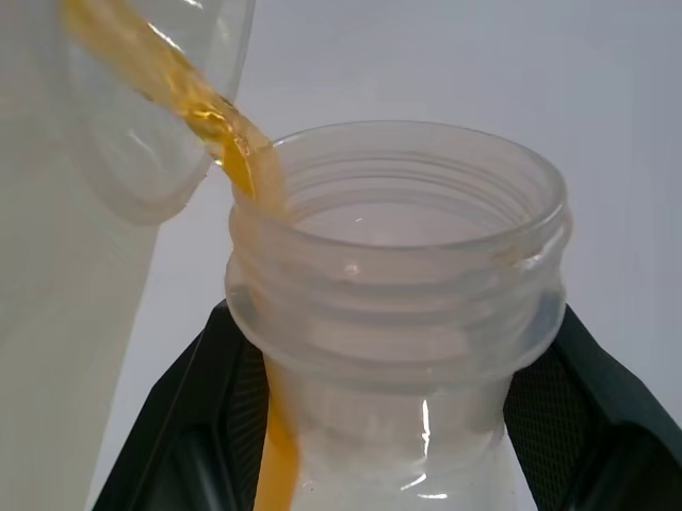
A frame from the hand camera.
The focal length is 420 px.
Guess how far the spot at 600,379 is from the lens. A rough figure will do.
0.06 m
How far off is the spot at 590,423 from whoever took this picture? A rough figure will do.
0.06 m
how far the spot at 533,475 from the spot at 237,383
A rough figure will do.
0.05 m
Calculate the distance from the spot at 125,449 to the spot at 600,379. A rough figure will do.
0.07 m
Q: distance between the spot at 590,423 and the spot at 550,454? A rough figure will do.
0.01 m
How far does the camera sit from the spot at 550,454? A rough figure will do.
0.07 m
